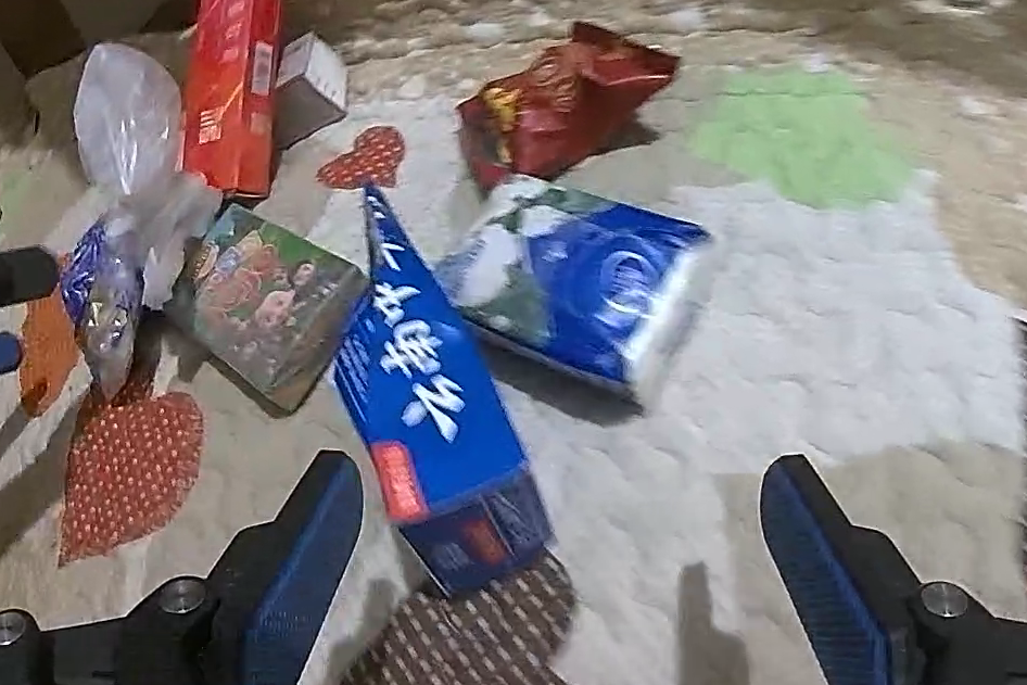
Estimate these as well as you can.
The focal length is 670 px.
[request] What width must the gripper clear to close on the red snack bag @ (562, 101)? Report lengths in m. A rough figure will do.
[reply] 0.04 metres
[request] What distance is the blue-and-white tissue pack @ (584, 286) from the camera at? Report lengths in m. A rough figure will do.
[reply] 0.19 metres
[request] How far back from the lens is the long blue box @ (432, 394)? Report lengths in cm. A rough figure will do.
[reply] 16 centimetres
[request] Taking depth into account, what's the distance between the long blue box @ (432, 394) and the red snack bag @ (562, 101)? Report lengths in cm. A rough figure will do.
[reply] 13 centimetres
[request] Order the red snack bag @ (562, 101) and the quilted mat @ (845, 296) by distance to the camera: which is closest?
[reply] the quilted mat
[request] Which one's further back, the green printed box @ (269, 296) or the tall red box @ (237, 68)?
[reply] the tall red box
